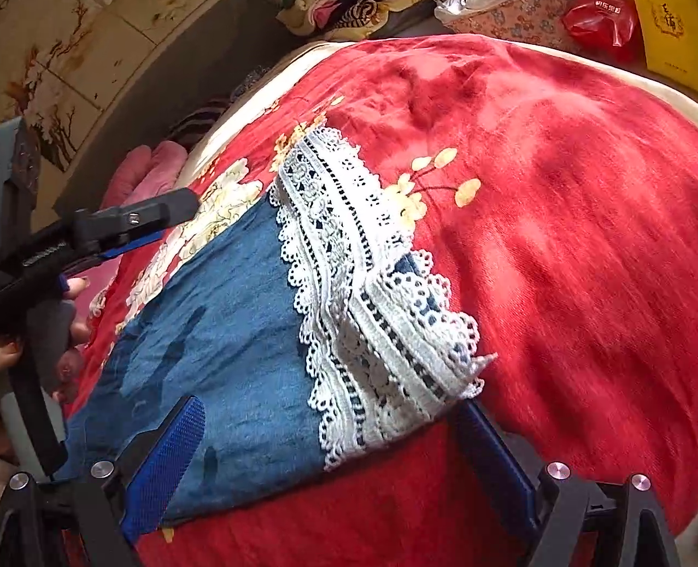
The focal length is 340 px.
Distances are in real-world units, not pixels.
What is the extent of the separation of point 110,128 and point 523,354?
2524 mm

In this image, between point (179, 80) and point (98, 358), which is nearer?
point (98, 358)

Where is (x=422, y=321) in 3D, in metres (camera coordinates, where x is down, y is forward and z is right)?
(0.013, 0.114, 0.025)

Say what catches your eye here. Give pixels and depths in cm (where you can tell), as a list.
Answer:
- pants (223, 332): 19.5 cm
- lace hem (360, 305)

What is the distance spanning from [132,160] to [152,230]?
162.9cm

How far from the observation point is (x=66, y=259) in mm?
110

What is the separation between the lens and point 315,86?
45.5cm

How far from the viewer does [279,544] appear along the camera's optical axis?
0.112 m

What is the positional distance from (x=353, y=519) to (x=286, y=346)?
0.088m

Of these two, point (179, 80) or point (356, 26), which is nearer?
point (356, 26)

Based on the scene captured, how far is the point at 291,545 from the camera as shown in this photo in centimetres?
11.0

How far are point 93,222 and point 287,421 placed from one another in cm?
12.5

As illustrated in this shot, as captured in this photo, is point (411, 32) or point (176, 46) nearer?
point (411, 32)

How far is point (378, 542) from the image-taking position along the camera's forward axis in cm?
9.6

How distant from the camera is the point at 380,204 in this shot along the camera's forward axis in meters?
0.175

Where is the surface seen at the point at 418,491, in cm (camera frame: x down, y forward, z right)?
(7.2, 9.9, 2.5)

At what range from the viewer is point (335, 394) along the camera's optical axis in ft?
0.422

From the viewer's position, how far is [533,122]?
144mm
